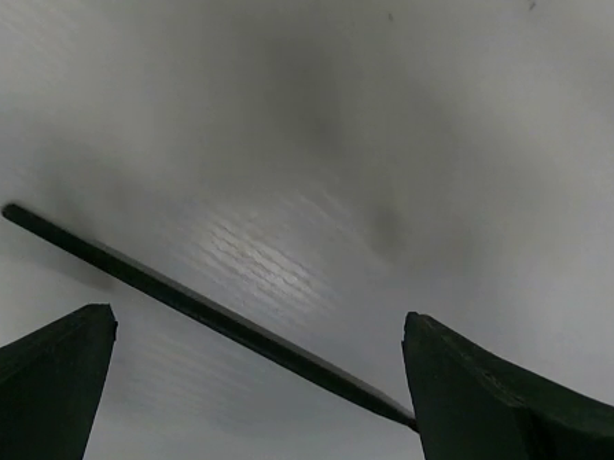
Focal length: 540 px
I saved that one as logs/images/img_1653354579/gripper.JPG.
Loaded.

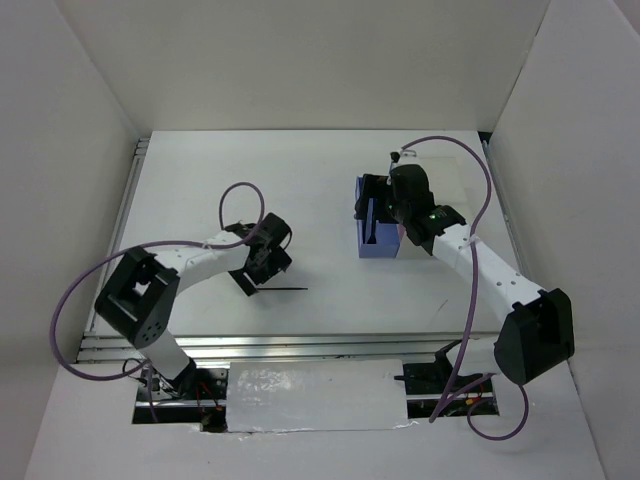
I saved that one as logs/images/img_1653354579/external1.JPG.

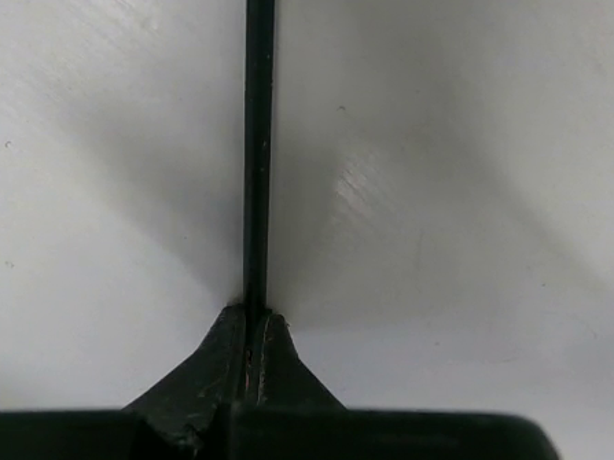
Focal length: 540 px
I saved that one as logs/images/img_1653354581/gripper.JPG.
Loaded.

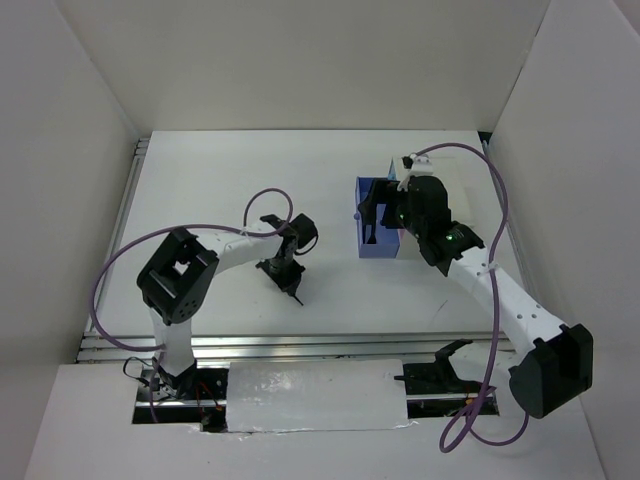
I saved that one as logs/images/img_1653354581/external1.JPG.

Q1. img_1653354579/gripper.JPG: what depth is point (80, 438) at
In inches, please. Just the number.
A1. 5

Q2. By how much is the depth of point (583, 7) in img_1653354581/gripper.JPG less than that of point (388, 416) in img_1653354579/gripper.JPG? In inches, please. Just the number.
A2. 4

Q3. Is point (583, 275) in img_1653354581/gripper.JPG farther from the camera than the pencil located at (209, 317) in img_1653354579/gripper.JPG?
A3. no

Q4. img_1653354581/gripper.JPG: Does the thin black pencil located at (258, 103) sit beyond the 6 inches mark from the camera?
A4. no

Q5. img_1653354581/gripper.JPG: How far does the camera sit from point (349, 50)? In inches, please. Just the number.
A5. 4

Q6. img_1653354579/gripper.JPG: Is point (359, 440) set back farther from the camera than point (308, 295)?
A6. yes

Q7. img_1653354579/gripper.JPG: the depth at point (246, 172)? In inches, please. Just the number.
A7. 6

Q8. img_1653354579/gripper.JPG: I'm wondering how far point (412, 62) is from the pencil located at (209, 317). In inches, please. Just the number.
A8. 4

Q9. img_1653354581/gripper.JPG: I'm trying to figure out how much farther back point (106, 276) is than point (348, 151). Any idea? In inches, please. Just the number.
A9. 1

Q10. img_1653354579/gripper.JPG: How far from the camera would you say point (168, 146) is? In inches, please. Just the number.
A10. 5

